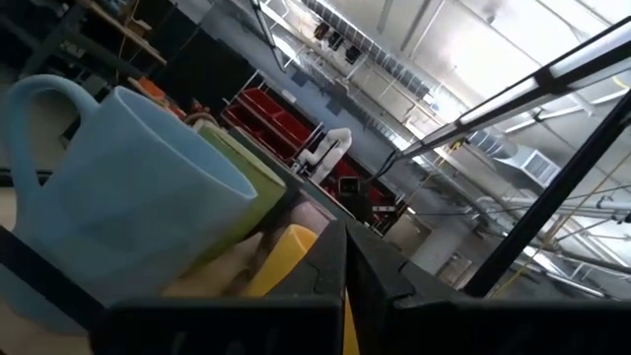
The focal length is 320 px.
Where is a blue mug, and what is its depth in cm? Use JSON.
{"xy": [143, 197], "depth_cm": 14.3}
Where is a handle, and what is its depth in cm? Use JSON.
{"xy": [35, 84], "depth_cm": 14.9}
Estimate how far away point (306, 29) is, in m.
4.761
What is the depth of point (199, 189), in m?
0.148
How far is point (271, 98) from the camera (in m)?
4.415
